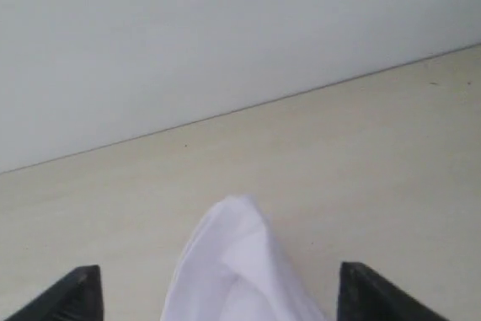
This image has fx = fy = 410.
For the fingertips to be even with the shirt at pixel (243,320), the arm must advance 9.3cm.
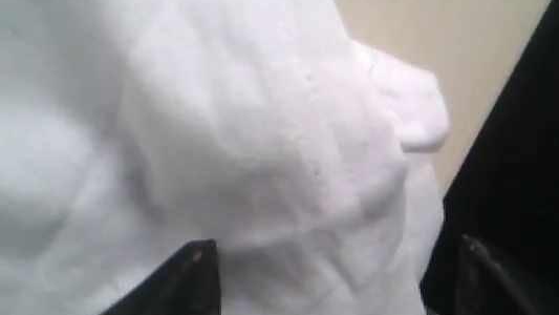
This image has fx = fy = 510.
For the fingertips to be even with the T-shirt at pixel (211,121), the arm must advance 2.0cm.
